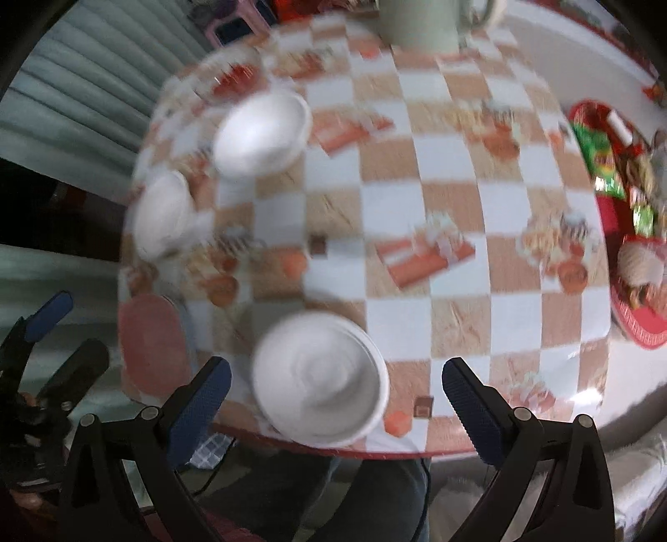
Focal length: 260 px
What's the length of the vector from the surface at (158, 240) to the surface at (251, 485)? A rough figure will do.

The surface at (158, 240) and the surface at (251, 485) are 407 millimetres apart.

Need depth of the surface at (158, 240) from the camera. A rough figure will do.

In this image, the depth of the surface at (158, 240) is roughly 313 millimetres.

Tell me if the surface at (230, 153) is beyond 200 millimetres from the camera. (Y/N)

Y

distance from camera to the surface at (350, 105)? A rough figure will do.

By my estimate, the surface at (350, 105) is 274 millimetres from the camera.

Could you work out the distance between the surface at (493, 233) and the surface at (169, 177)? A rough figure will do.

The estimated distance from the surface at (169, 177) to the surface at (493, 233) is 414 millimetres.

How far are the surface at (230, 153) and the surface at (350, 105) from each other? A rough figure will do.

Measured in 3D, the distance from the surface at (230, 153) to the surface at (350, 105) is 167 millimetres.

